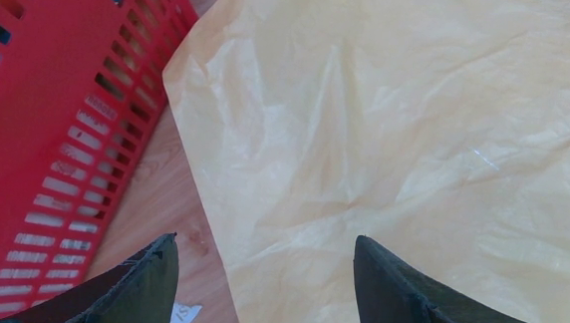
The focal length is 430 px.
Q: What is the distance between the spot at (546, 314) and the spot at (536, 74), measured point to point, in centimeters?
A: 18 centimeters
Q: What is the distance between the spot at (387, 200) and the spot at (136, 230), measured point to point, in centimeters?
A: 24 centimeters
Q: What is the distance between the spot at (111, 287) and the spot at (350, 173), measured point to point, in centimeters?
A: 29 centimeters
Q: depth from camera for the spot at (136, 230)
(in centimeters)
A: 41 centimeters
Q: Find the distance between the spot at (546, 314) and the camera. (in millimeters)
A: 294 millimeters
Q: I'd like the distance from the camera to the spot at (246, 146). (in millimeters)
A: 382 millimeters
